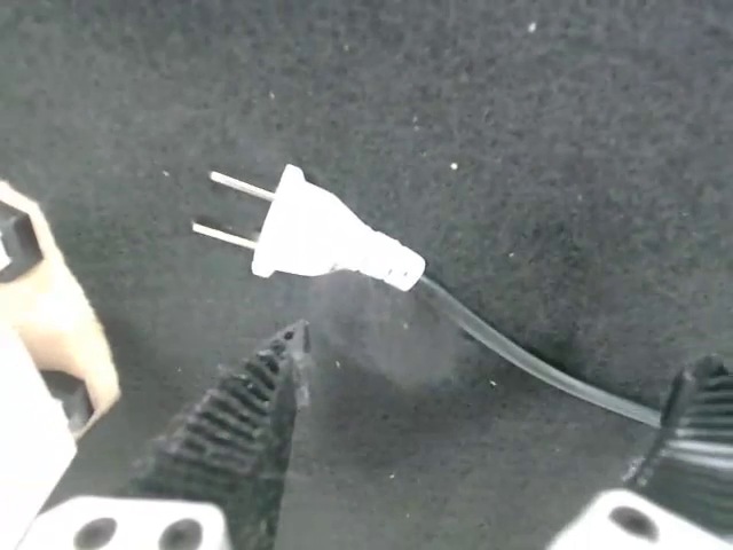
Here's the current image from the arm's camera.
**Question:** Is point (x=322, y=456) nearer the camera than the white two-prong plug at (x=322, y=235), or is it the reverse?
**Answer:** white two-prong plug at (x=322, y=235)

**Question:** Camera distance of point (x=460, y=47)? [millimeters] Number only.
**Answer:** 105

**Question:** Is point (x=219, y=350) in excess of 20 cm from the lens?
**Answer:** No

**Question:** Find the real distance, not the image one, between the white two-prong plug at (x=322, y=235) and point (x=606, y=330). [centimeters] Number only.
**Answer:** 8

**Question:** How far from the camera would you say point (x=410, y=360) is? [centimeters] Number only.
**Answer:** 14

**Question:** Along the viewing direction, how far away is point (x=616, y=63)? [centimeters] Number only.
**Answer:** 11

